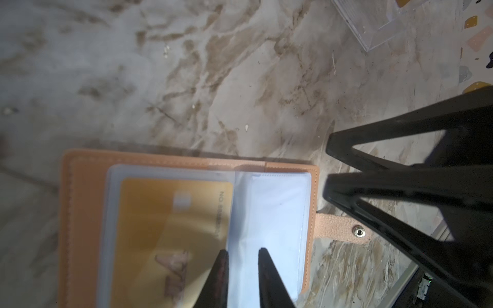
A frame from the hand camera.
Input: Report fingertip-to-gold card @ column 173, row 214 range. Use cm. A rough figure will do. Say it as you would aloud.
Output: four centimetres
